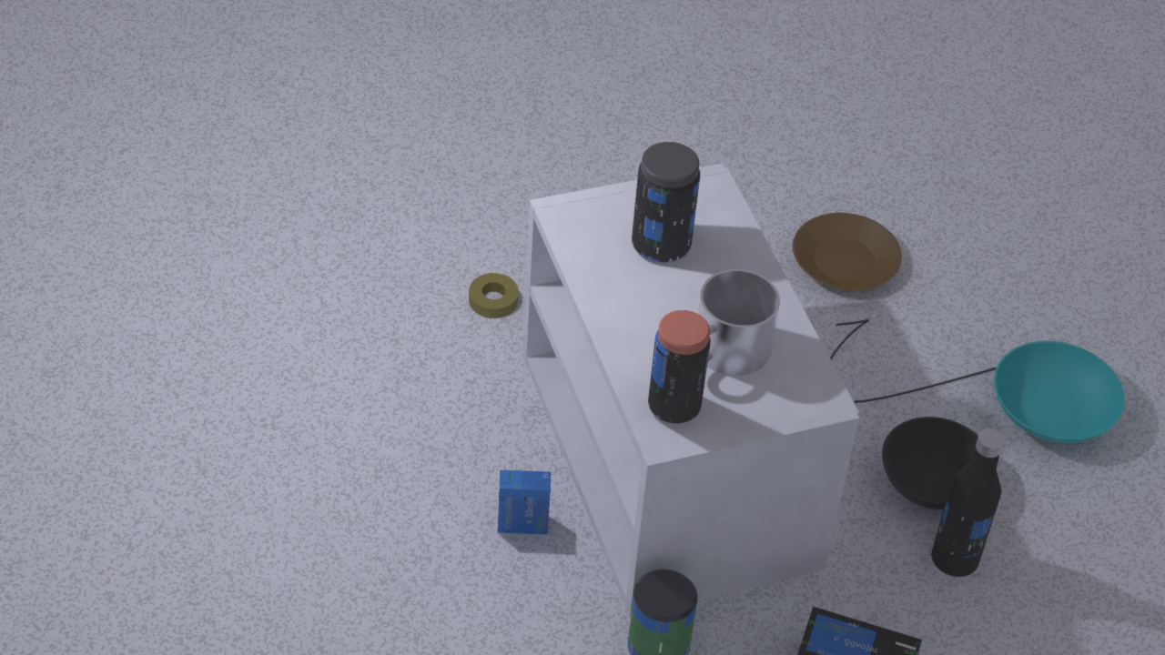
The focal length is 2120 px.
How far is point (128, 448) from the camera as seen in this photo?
8.780 feet

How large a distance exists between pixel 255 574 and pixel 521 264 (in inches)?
24.46

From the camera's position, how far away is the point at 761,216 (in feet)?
9.912

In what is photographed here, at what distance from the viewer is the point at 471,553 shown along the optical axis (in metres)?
2.594

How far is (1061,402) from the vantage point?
9.207 ft

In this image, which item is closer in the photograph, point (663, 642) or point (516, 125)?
point (663, 642)

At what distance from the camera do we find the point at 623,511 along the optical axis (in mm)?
2470

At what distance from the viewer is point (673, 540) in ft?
8.046

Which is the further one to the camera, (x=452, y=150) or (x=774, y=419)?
(x=452, y=150)

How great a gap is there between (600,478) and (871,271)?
547 mm

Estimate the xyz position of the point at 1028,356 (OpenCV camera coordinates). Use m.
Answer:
(0.595, 0.038, 2.827)

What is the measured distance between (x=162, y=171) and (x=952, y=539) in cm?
123.8

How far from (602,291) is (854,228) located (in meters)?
0.617

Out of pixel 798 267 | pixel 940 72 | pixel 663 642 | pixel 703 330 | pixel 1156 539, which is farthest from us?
pixel 940 72

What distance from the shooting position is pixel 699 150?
3109 millimetres

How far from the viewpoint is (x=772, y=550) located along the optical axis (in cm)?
253.6

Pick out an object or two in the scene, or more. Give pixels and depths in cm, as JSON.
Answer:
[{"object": "bowl", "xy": [1058, 391], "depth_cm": 281.9}]

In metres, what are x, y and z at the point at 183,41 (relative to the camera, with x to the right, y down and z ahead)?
(-0.605, -0.434, 3.215)
